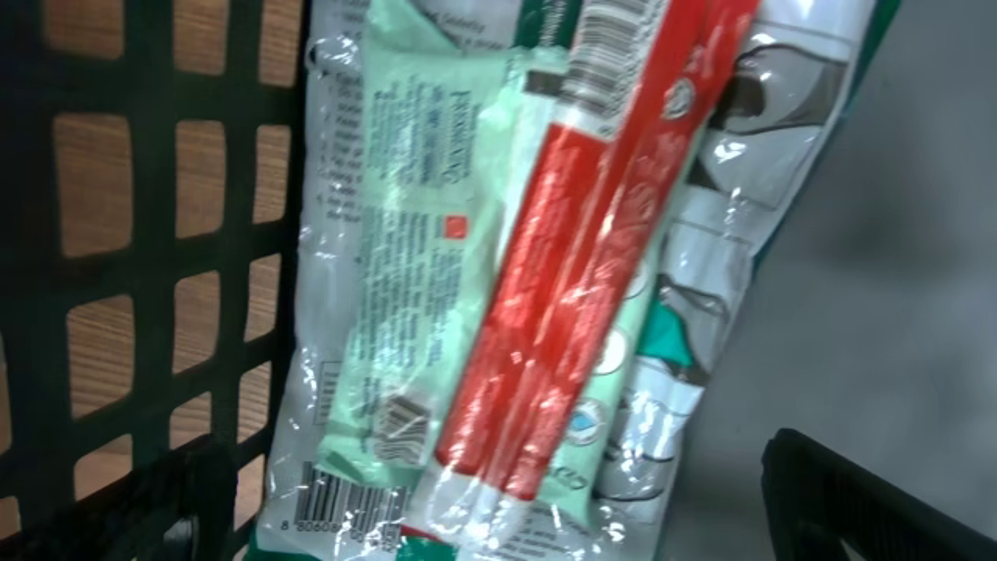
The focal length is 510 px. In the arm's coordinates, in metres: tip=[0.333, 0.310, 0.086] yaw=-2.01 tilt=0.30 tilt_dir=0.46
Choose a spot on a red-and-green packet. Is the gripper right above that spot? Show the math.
Red-and-green packet: pixel (546, 314)
Where the gripper would land: (521, 395)
Offset right in the image: about 0.005 m
Offset up in the image: about 0.020 m
Image right, in the arm's axes = (cos(yaw), sin(yaw)) = (cos(-2.01), sin(-2.01)) = (-0.425, -0.905)
Image up, in the arm's axes = (-sin(yaw), cos(yaw)) = (0.905, -0.425)
Move = offset right * image right + offset up * image up = 0.005 * (-0.425, -0.905) + 0.020 * (0.905, -0.425) = (0.016, -0.013) m
Target = tip + move = (0.333, 0.310) + (0.016, -0.013) = (0.349, 0.297) m
Distance to move = sqrt(0.016^2 + (-0.013)^2) = 0.021 m
Lined up (within 0.02 m)? 0.021 >= 0.02, so no
